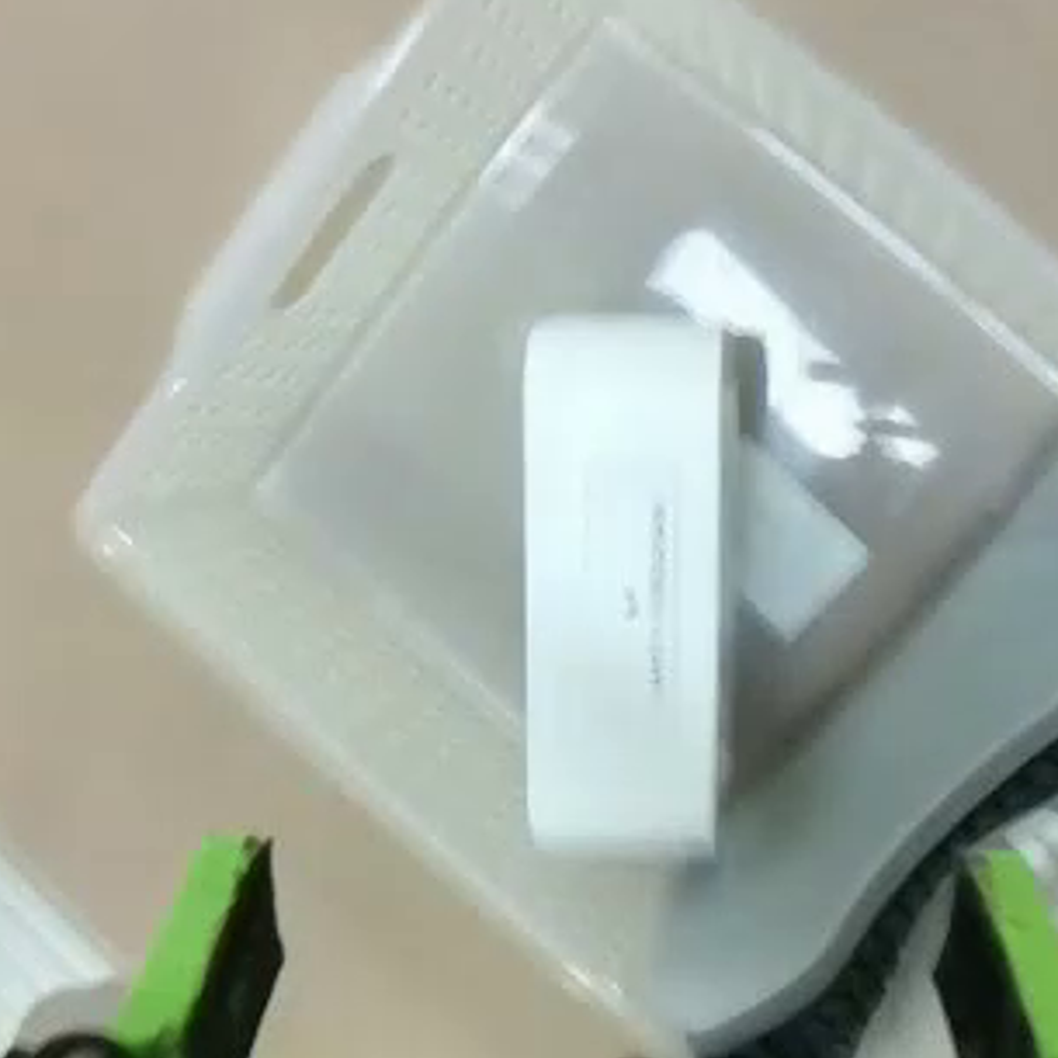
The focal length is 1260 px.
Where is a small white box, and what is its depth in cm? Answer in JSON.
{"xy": [629, 393], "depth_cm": 30.0}
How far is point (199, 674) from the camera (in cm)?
41.9
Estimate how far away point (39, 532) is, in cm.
43.2
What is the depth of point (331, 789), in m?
0.411
